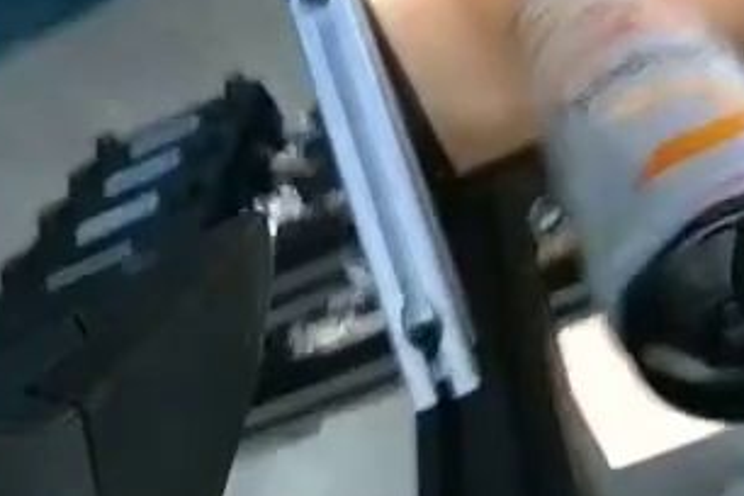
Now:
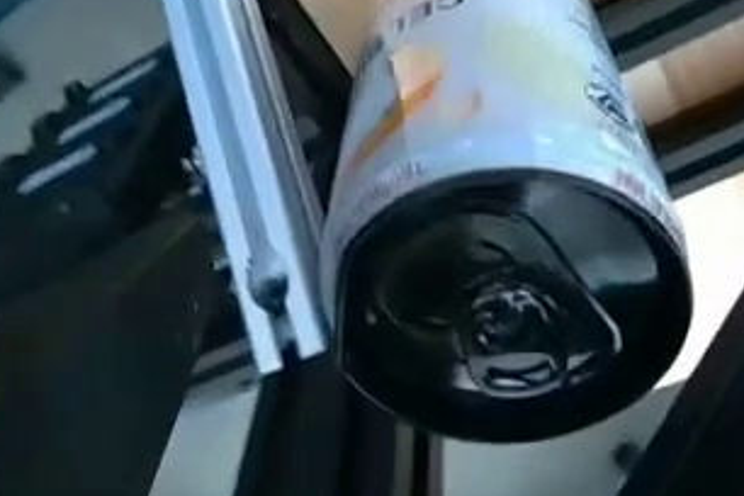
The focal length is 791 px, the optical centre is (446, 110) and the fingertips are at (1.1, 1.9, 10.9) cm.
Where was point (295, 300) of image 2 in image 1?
[449, 341]
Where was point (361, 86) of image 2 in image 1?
[565, 137]
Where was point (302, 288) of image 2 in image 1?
[455, 330]
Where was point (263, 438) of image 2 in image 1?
[438, 467]
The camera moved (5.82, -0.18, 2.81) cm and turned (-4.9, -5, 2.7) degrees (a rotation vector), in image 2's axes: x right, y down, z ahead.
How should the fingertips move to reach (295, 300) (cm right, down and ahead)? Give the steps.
In image 1: (449, 341)
Lens distortion: small
With the camera's turn undone = (449, 341) rotated by (4.9, 5, -2.7) degrees = (527, 268)
Disparity in x = 527 − 295 = 232 px
Pixels from centre = 527 − 446 = 81 px
Depth = (focal length × move right − pixels from centre × move ahead) / disparity = (791 × 5.82 − 81 × 2.81) / 232 = (4603.62 − 227.61) / 232 = 4376.01 / 232 = 18.9 cm
Right of the camera = (x − centre x) × depth / focal length = (295 − 446) × 18.9 / 791 = -3.6 cm
Down from the camera = (y − centre y) × depth / focal length = (300 − 110) × 18.9 / 791 = 4.5 cm
From the fingertips = (right, down, depth) − fingertips = (-3.6, 4.5, 18.9) − (1.1, 1.9, 10.9) = (-4.7, 2.6, 8.0) cm
Between the fingers? no
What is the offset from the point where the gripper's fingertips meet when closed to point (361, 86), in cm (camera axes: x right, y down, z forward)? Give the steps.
In image 1: (565, 137)
Lens distortion: small
With the camera's turn undone = (565, 137) rotated by (4.9, 5, -2.7) degrees = (636, 62)
Disparity in x = 636 − 361 = 275 px
Pixels from centre = 636 − 446 = 190 px
Depth = (focal length × move right − pixels from centre × move ahead) / disparity = (791 × 5.82 − 190 × 2.81) / 275 = (4603.62 − 533.9) / 275 = 4069.72 / 275 = 14.8 cm
Right of the camera = (x − centre x) × depth / focal length = (361 − 446) × 14.8 / 791 = -1.6 cm
Down from the camera = (y − centre y) × depth / focal length = (86 − 110) × 14.8 / 791 = -0.4 cm
From the fingertips = (right, down, depth) − fingertips = (-1.6, -0.4, 14.8) − (1.1, 1.9, 10.9) = (-2.7, -2.3, 3.9) cm
Between the fingers? no
